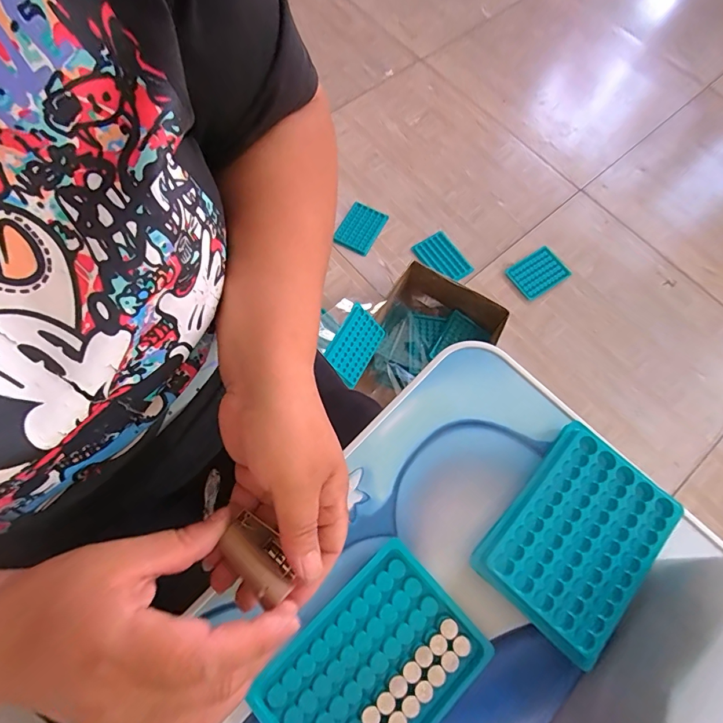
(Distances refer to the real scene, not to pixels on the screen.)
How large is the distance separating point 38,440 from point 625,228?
1265mm

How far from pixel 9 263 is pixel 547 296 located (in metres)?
1.008

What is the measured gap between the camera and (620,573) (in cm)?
27.5

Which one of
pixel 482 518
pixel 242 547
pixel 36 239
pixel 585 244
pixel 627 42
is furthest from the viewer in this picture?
pixel 627 42

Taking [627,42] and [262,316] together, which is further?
[627,42]

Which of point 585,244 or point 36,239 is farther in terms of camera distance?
point 585,244

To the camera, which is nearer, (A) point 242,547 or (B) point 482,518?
(A) point 242,547

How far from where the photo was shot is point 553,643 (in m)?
0.263

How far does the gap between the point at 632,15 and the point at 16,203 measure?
2.050 metres

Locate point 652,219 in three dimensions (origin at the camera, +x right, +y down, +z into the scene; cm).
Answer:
(76.1, -37.2, 108.2)

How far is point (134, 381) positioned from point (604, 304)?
1026 mm

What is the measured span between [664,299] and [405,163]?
0.717 meters

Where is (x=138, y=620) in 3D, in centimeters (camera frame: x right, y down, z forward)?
(-9.6, 11.1, 17.8)

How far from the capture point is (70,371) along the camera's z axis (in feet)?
0.609

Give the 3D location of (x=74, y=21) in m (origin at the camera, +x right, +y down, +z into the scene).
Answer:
(-0.102, -0.121, 0.147)

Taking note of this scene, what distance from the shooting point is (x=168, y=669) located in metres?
0.170

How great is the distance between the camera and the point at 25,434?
183 mm

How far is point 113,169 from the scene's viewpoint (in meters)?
0.166

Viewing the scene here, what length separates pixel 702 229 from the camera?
3.505ft

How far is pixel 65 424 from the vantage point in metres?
0.192

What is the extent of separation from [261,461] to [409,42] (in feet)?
4.533

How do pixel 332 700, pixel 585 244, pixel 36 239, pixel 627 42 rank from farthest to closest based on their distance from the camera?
pixel 627 42
pixel 585 244
pixel 332 700
pixel 36 239

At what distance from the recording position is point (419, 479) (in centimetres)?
31.1
